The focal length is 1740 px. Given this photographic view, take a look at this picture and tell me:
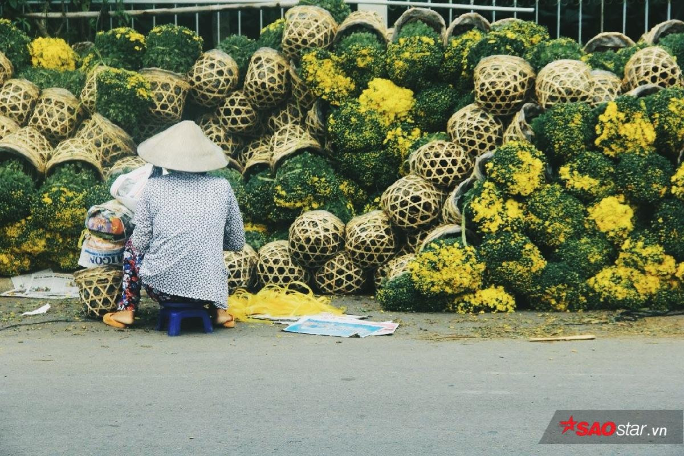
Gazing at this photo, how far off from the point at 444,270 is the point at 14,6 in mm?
7416

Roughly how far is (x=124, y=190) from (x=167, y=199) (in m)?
0.96

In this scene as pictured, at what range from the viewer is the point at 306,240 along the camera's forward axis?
48.2 ft

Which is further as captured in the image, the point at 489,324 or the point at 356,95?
the point at 356,95

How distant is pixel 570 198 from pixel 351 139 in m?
2.89

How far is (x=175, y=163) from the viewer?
11.7 meters

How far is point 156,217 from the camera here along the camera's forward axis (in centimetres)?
1170

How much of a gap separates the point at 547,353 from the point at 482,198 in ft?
10.3

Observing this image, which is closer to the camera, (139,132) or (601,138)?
(601,138)

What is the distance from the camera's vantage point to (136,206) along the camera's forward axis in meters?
12.4

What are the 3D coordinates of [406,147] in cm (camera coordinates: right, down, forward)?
(59, -74, 1592)

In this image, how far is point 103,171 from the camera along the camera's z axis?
53.4 feet

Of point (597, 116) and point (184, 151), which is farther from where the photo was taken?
point (597, 116)

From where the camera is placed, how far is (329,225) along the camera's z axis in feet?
48.8

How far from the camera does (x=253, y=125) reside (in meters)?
17.4

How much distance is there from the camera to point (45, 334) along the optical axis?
39.1 ft

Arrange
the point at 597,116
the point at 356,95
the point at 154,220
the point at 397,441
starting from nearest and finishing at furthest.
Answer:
the point at 397,441 < the point at 154,220 < the point at 597,116 < the point at 356,95

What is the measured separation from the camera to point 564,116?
13.8 metres

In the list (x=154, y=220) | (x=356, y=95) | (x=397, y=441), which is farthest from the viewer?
(x=356, y=95)

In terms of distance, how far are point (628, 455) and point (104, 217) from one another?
19.6 feet

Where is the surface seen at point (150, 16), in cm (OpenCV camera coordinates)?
(-212, -234, 1916)

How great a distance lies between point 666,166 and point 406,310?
2.31 m

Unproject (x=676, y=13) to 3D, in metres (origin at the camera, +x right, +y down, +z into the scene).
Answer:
(4.07, -2.60, 21.11)
